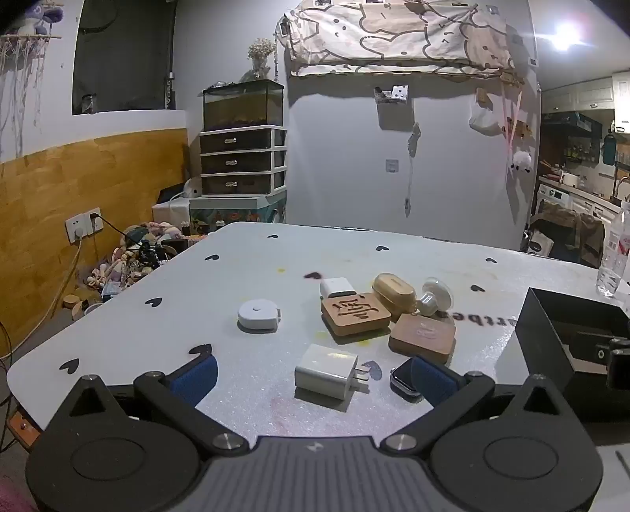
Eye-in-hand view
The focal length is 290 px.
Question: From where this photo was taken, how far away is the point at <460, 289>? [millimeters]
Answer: The depth is 457 millimeters.

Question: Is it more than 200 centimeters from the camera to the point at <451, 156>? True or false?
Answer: false

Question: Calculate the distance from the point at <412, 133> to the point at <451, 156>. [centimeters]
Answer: 18.9 centimeters

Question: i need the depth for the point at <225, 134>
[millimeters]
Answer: Around 1023 millimeters.

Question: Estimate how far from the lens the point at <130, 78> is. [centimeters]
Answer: Somewhere near 87.6 centimeters.

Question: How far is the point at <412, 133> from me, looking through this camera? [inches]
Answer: The point at <412, 133> sits about 41.3 inches away.

